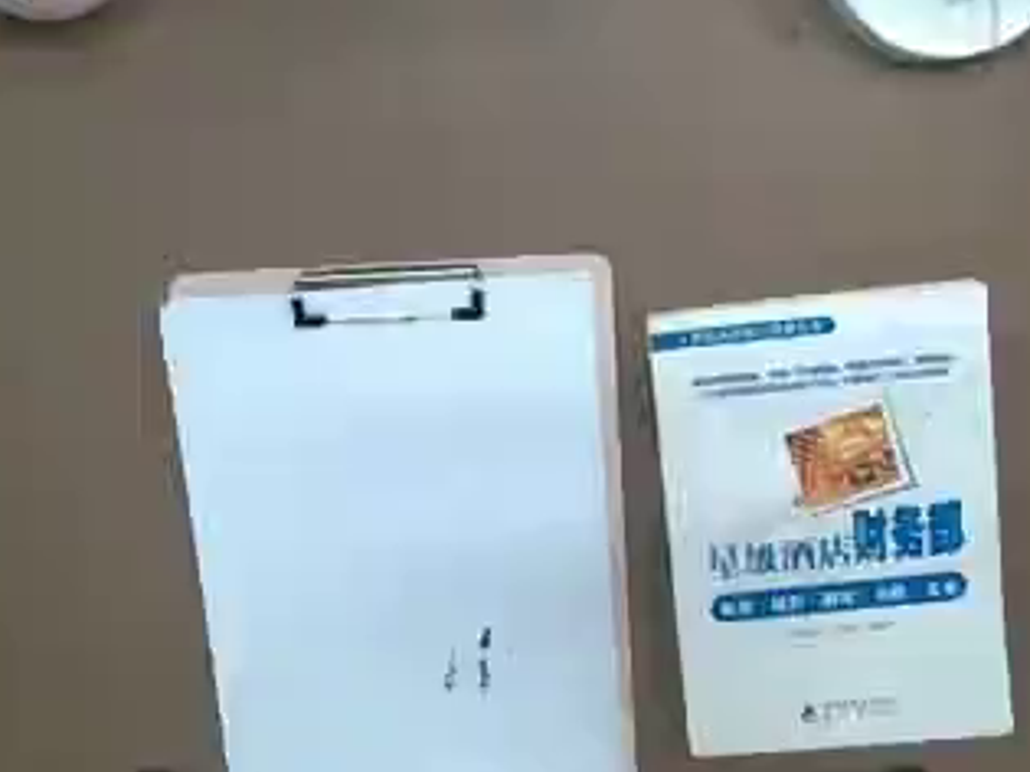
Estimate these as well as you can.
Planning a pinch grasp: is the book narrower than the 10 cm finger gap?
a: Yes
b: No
b: No
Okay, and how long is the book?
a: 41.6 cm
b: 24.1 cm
b: 24.1 cm
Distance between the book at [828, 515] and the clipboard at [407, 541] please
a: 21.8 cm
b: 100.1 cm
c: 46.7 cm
a: 21.8 cm
